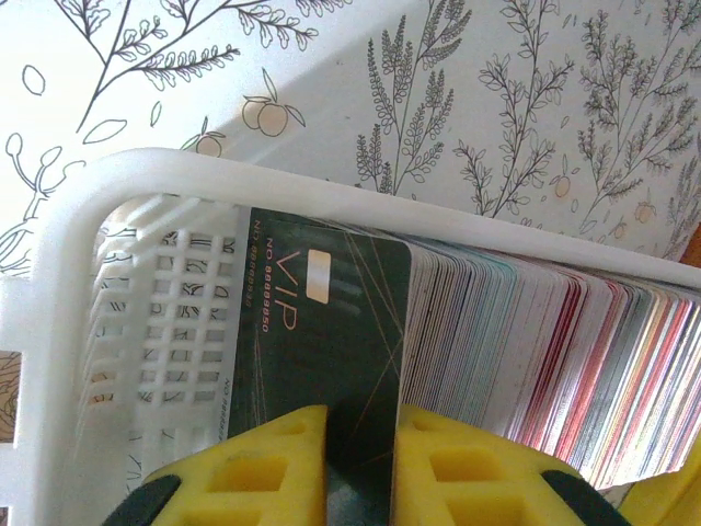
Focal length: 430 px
Is it the case that the surface at (77,18) is closer to the camera than the surface at (276,486)?
a. Yes b. No
Answer: b
how far away is the long white ribbed plastic tray seen at (165,175) from the camera in this shot
a. 14 cm b. 24 cm c. 8 cm
Answer: c
Which of these is closer to the viewer: the surface at (205,407) or the dark green plastic credit card seen at (318,328)?
a. the surface at (205,407) b. the dark green plastic credit card seen at (318,328)
Answer: b
